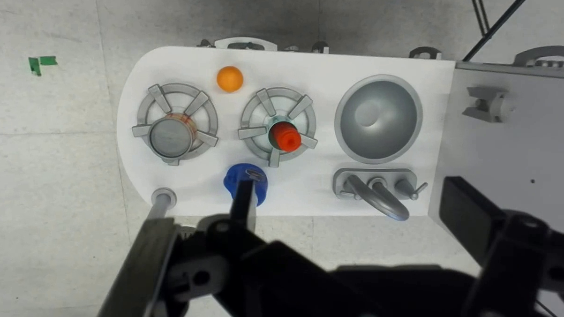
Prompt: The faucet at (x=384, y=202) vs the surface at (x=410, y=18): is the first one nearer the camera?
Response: Yes

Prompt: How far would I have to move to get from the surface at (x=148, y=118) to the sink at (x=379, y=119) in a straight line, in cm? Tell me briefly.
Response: The distance from the surface at (x=148, y=118) to the sink at (x=379, y=119) is 41.3 cm.

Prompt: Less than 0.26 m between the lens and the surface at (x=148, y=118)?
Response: No

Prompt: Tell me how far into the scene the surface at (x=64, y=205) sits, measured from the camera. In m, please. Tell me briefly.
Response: The z-distance from the camera to the surface at (x=64, y=205) is 1.107 m.

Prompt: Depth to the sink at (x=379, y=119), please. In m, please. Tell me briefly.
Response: The distance between the lens and the sink at (x=379, y=119) is 0.637 m.

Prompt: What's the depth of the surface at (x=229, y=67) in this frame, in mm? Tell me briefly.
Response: Looking through the camera, the surface at (x=229, y=67) is about 566 mm away.

